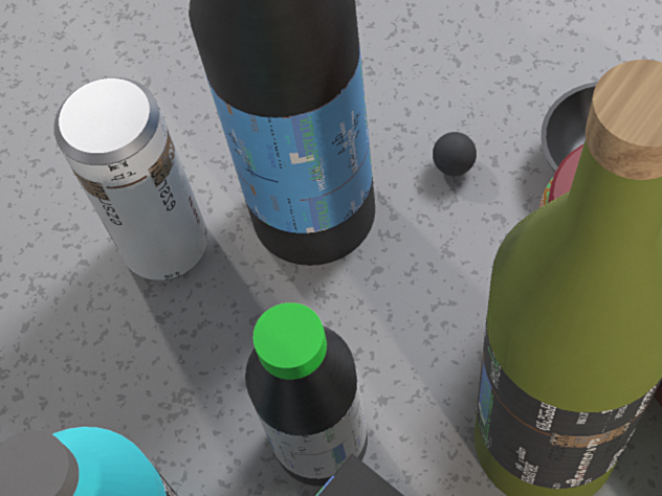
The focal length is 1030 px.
What's the z-distance of the can at pixel (132,176) from the camera? -> 51.4 cm.
distance from camera to the bottle at pixel (590,298)? -> 34.6 cm.
Answer this for the image: the point at (123,468) closer to the camera than the ball at pixel (454,154)? Return a boolean. -> True
